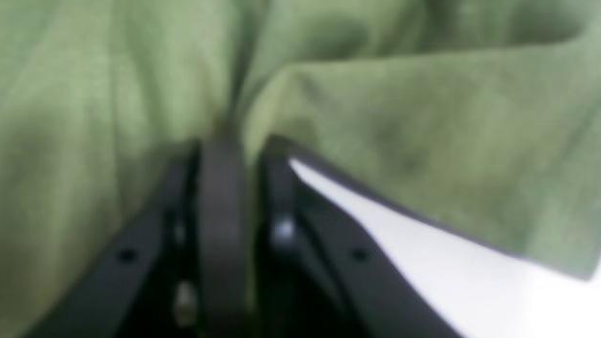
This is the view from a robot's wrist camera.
The point at x=274, y=105 sits 119 mm from the camera.
Checking the point at x=60, y=211 against the point at x=549, y=4, the farther from the camera turns out to be the point at x=549, y=4.
Relative to the camera, the point at x=11, y=207 sits at a depth of 109 mm.
